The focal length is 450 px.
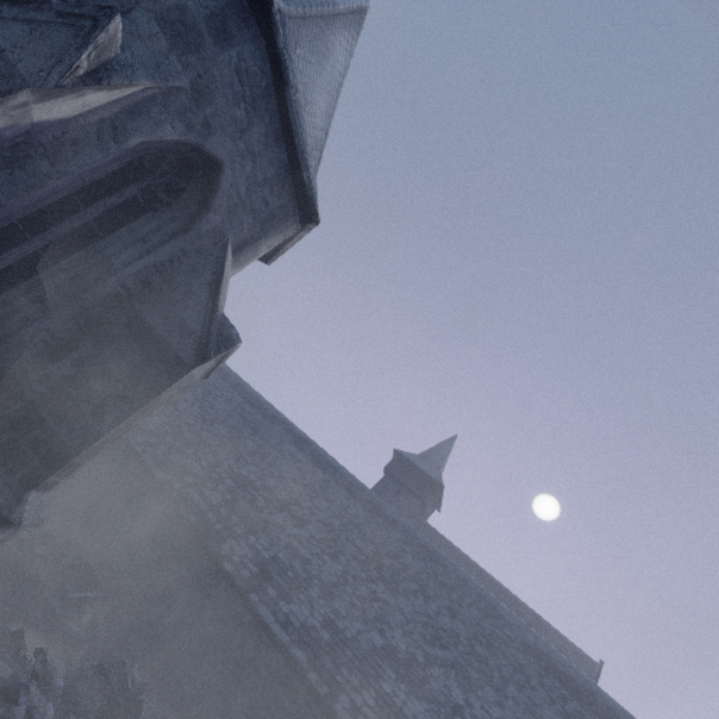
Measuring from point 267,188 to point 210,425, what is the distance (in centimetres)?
1564

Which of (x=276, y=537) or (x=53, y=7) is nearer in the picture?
(x=53, y=7)

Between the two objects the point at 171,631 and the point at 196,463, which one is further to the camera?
the point at 196,463

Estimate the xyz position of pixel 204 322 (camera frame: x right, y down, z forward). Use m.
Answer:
(-2.04, -0.49, 5.68)

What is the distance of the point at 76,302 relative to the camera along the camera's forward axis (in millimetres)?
4982

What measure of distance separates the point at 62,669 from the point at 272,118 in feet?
30.0

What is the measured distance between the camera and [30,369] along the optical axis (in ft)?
16.3

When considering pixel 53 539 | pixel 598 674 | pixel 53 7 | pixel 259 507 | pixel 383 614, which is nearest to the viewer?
pixel 53 7

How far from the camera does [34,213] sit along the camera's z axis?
14.9 ft

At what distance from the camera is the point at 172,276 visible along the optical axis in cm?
579

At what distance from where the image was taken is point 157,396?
5254mm

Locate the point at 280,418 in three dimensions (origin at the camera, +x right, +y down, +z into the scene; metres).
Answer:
(-4.30, 3.10, 23.64)

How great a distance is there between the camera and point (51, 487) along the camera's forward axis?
4.95 metres

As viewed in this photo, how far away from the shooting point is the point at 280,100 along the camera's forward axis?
5.43 meters

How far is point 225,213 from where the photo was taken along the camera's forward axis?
19.2ft

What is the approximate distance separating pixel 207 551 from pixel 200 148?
1182 cm

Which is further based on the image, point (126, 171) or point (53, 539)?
point (53, 539)

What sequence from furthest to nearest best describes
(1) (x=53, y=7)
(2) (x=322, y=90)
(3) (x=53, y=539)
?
(3) (x=53, y=539)
(2) (x=322, y=90)
(1) (x=53, y=7)

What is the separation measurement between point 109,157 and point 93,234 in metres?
1.09

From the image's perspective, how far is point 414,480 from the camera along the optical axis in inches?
1282

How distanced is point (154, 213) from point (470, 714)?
566 inches

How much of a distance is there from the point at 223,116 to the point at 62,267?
259cm

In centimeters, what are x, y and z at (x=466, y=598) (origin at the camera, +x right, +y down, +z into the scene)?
(382, 871, 1726)
